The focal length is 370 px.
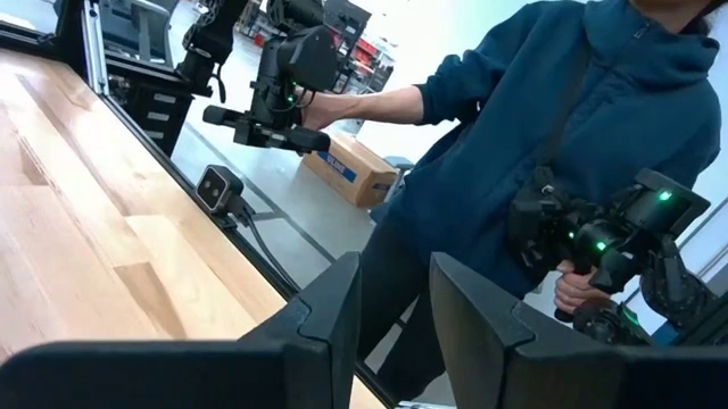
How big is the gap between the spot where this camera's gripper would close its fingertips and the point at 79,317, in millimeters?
284

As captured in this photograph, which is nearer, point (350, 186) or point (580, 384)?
point (580, 384)

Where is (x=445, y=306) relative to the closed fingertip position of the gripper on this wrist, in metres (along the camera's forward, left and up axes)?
(-0.020, -0.009, -0.005)

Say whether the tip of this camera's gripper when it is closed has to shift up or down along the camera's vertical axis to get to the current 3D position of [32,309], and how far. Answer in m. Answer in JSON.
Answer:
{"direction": "down", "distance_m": 0.054}

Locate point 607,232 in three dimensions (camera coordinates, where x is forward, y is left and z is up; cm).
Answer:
(43.5, -28.7, -2.9)

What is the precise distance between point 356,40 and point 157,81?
10.366ft

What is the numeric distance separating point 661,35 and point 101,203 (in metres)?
0.72

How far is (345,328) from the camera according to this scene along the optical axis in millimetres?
74

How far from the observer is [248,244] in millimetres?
453

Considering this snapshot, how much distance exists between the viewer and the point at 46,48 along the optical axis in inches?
24.12

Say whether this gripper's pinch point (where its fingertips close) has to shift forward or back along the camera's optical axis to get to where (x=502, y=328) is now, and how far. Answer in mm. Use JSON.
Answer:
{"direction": "back", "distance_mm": 46}

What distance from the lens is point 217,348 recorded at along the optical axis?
3.6 cm

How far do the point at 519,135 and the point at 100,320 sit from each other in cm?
57.2

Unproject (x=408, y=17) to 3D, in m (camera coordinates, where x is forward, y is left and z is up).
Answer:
(3.579, -0.414, 1.859)

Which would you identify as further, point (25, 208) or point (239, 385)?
point (25, 208)

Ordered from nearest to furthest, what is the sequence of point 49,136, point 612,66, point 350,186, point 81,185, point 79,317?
1. point 79,317
2. point 81,185
3. point 49,136
4. point 612,66
5. point 350,186

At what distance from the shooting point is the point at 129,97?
2.459 feet

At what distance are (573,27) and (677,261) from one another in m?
0.36

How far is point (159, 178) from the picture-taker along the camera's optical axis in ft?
1.58

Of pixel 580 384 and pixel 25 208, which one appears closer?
pixel 580 384

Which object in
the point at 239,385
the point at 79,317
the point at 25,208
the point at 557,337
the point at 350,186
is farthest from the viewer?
the point at 350,186

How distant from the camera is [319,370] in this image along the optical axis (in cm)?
5.5

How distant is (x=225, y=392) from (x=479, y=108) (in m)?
0.69

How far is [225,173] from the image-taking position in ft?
1.52

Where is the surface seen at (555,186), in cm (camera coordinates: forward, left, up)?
(53.4, -27.5, 3.0)

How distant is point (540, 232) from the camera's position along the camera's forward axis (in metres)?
0.52

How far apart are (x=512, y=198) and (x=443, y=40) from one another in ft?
10.64
